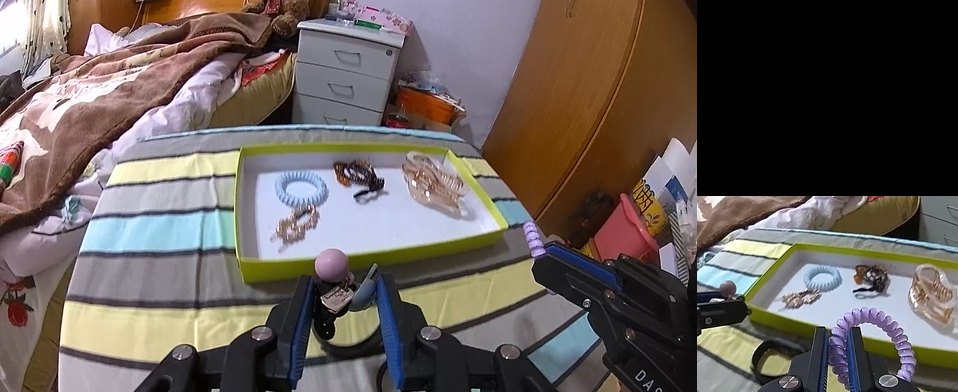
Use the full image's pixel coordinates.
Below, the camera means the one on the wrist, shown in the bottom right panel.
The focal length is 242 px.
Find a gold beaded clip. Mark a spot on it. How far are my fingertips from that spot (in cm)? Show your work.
Where the fingertips would meet: at (837, 340), depth ≈ 12.9 cm
Gold beaded clip: at (799, 299), depth ≈ 31.6 cm
Ahead = object depth - fingertip depth = 31.6 - 12.9 = 18.7 cm
Right of the fingertips ≈ -4.8 cm
Down from the fingertips ≈ -0.3 cm
Total distance = sqrt(ahead^2 + right^2 + down^2) = sqrt(18.7^2 + (-4.8)^2 + (-0.3)^2) = 19.3 cm
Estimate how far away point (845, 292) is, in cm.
32.0
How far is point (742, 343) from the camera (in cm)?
26.6
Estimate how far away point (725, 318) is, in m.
0.16
